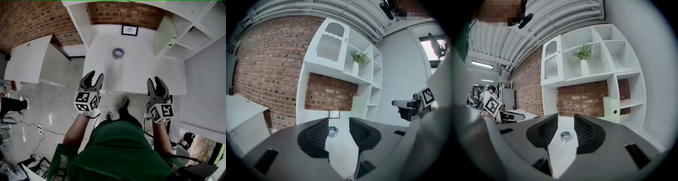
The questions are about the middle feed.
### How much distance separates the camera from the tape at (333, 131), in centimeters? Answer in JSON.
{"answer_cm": 40.6}

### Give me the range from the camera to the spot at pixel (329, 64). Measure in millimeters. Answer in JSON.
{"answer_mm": 370}

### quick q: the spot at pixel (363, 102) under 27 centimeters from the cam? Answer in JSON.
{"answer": false}

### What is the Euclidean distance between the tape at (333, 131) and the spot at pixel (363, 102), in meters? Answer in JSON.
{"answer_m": 0.447}

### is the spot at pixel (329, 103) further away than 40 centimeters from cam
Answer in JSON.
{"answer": true}

